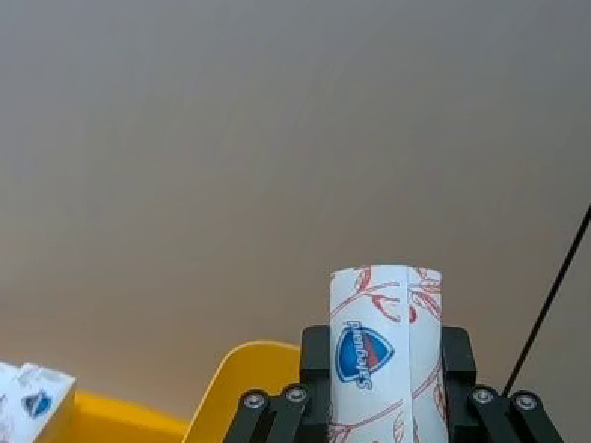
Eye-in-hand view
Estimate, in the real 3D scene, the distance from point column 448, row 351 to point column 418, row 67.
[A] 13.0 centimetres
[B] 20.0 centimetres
[B]

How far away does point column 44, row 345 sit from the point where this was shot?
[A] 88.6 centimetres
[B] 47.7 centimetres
[B]

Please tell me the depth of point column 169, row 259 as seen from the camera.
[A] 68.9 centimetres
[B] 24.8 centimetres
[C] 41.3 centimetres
[C]

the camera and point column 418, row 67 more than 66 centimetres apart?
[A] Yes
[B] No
[B]

